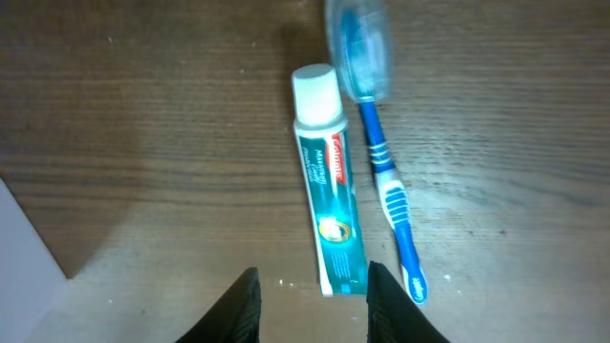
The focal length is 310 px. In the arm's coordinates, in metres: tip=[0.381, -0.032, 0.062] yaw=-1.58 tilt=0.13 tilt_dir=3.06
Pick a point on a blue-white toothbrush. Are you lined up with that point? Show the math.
Blue-white toothbrush: pixel (356, 23)
Going straight down, the gripper lands at: (303, 187)
Error right in the picture ≈ 0.017 m
Error up in the picture ≈ 0.067 m
Picture right, in the arm's axes = (cos(yaw), sin(yaw)) = (cos(-1.58), sin(-1.58)) = (-0.009, -1.000)
Picture up, in the arm's axes = (-sin(yaw), cos(yaw)) = (1.000, -0.009)
Move = error right × picture right + error up × picture up = 0.017 × (-0.009, -1.000) + 0.067 × (1.000, -0.009) = (0.067, -0.018) m
New position = tip + move = (0.381, -0.032) + (0.067, -0.018) = (0.448, -0.050) m
Distance to move = √(0.067² + (-0.018)²) = 0.069 m
Lined up (within 0.02 m)? 0.069 ≥ 0.02, so no
